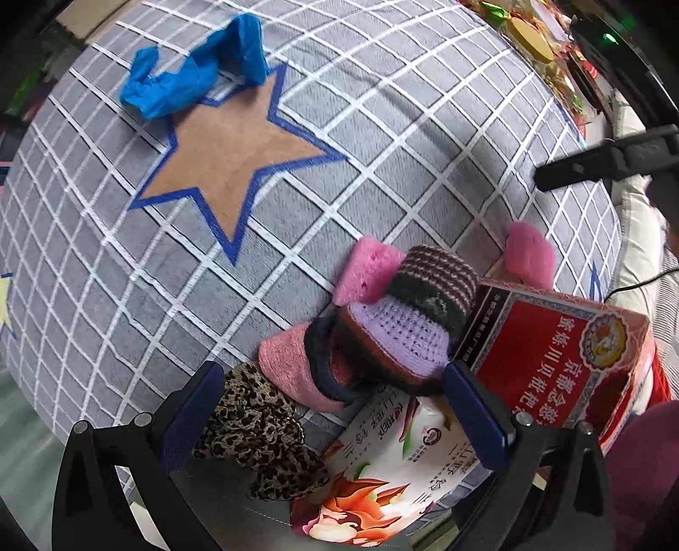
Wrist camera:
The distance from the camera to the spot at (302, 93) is 15 cm.
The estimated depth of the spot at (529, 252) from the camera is 17 cm.
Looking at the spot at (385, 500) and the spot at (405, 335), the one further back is the spot at (385, 500).
